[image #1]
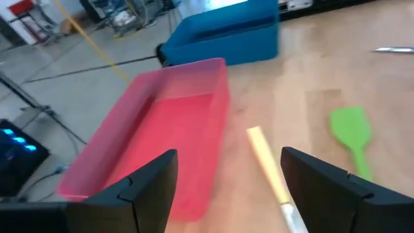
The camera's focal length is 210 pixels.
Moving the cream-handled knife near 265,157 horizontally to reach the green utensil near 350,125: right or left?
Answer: right
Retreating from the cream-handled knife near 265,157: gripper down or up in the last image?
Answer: up
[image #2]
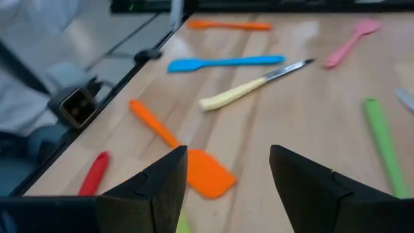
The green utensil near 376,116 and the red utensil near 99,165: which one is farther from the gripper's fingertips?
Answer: green utensil
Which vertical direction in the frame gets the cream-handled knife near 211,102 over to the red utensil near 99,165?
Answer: down
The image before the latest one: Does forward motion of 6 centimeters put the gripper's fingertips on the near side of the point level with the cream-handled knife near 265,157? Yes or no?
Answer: Yes.
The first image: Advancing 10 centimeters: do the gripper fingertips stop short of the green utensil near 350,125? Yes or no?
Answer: Yes.
